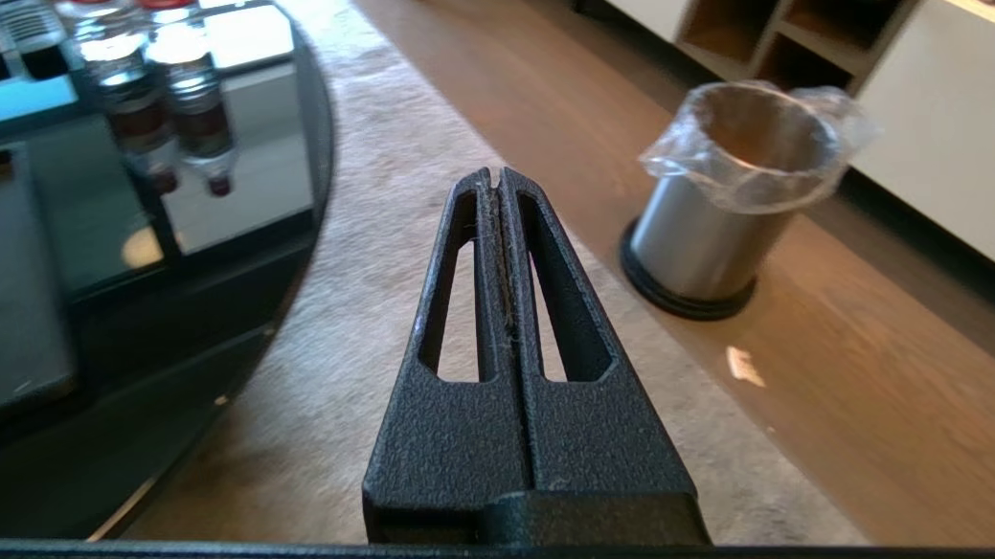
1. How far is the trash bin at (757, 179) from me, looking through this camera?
76.1 cm.
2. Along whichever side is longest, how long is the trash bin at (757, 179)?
37.5 cm.
